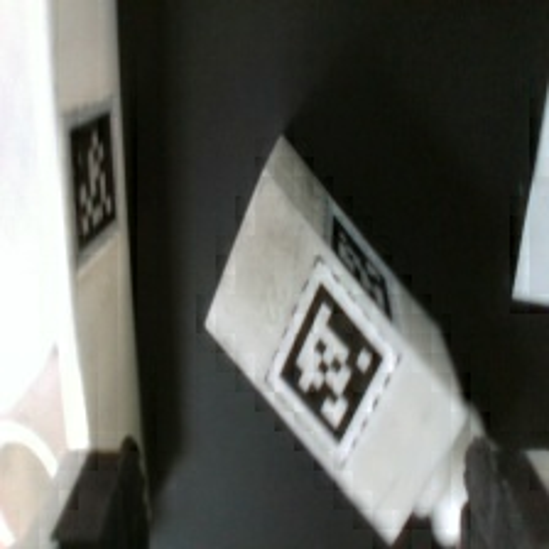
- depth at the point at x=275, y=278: 0.097 m
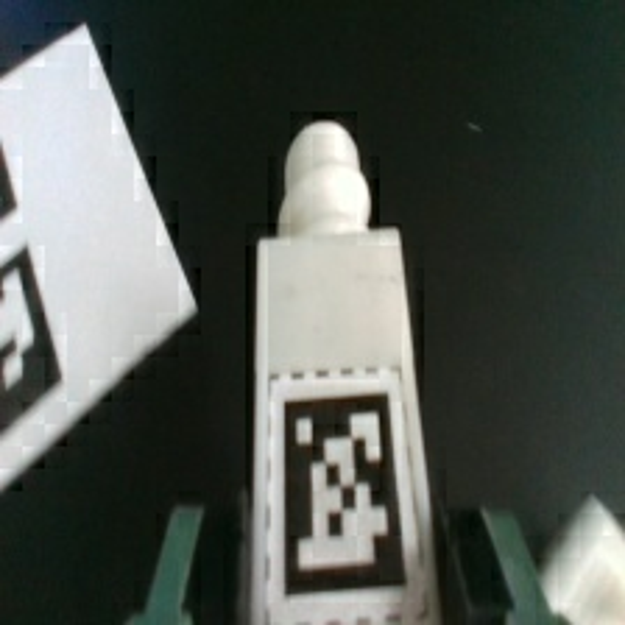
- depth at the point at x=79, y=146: 0.210 m
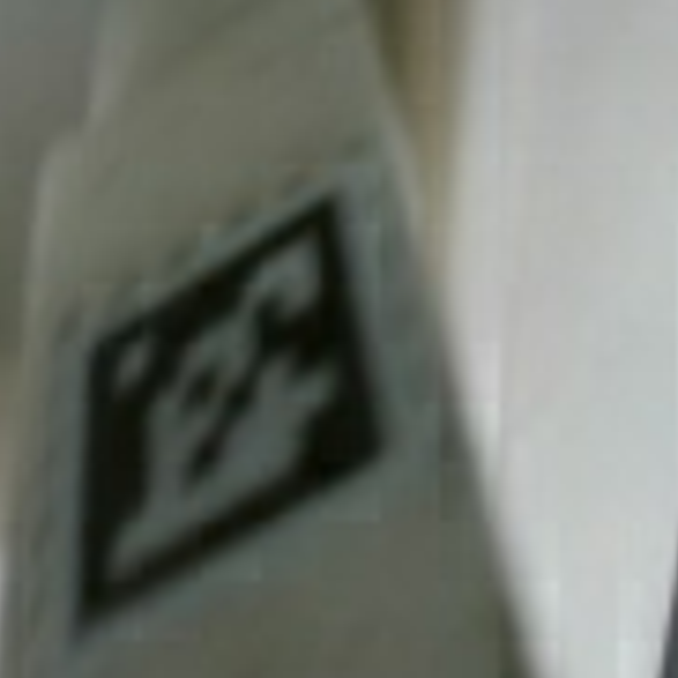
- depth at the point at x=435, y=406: 0.078 m
